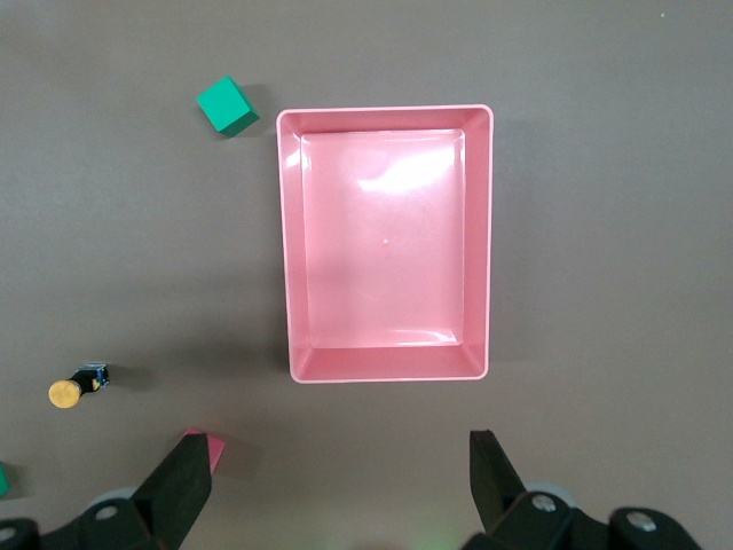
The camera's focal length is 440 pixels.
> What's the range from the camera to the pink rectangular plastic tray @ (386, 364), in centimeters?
It's roughly 58.3 cm from the lens.
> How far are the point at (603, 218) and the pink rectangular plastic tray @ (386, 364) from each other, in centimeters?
I get 35.6 cm.
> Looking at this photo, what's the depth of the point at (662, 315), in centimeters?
The camera is 62.6 cm from the point at (662, 315).
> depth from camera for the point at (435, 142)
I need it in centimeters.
Maybe 58.6 cm.
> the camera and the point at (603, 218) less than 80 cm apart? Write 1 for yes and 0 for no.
1
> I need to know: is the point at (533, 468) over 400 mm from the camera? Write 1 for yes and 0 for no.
1
